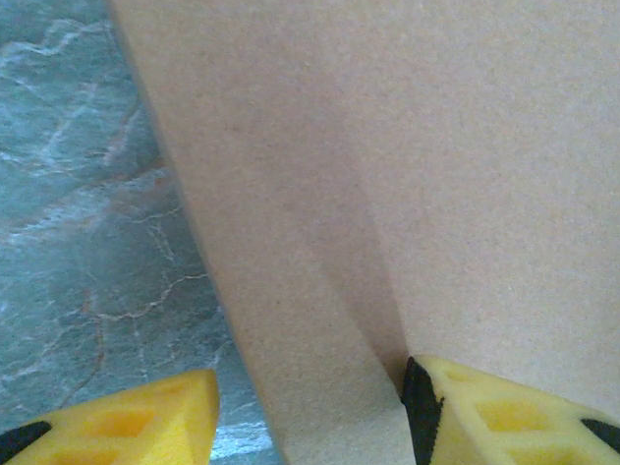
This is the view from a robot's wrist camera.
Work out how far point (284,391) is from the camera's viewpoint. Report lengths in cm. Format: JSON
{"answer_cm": 10.8}
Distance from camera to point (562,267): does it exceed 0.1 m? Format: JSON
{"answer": true}
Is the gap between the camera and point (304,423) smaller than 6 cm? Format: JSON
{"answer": false}
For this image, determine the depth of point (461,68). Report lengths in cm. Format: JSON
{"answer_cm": 10.6}
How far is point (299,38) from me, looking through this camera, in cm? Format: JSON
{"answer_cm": 9.7}
